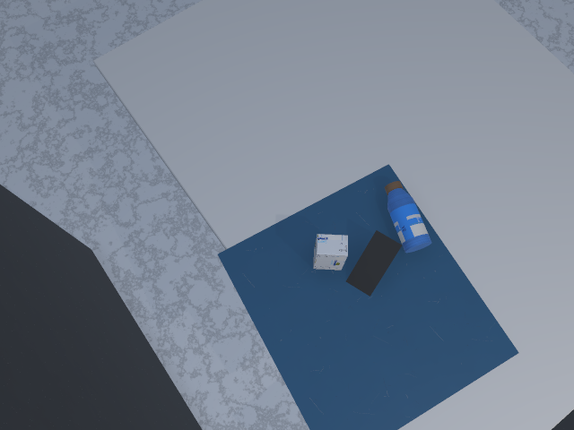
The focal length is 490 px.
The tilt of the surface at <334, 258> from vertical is 1 degree.
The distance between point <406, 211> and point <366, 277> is 13.2 cm.
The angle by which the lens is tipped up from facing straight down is 19 degrees.
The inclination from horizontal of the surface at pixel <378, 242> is 38 degrees.
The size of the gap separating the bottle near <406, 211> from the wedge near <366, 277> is 1.5 cm.
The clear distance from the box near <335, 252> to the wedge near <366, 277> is 1.7 cm.
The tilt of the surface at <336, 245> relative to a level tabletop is 0 degrees.
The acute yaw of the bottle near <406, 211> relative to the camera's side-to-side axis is 73 degrees.
